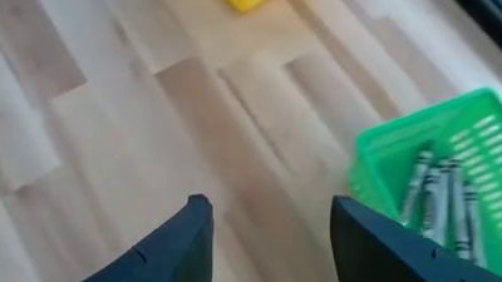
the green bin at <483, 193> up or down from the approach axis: Down.
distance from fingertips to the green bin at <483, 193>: 25.4 centimetres.
